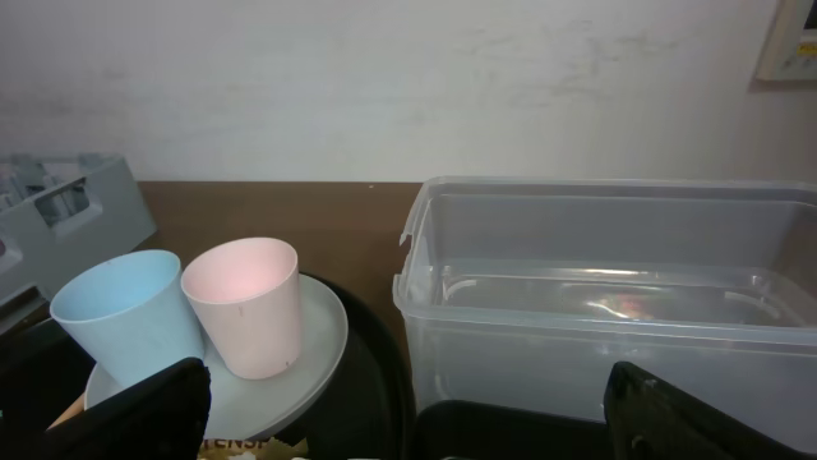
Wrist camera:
<question>side-to-side offset of the pale plate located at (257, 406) from fingertips</question>
<answer>10.3 centimeters to the left</answer>
<question>Say whether the pink cup is less than 10 centimeters from the pincer tips. (Y/N)</question>
<answer>N</answer>
<question>How far should I advance the hand so its fingertips are level with the pale plate?</question>
<answer>13.7 centimeters</answer>
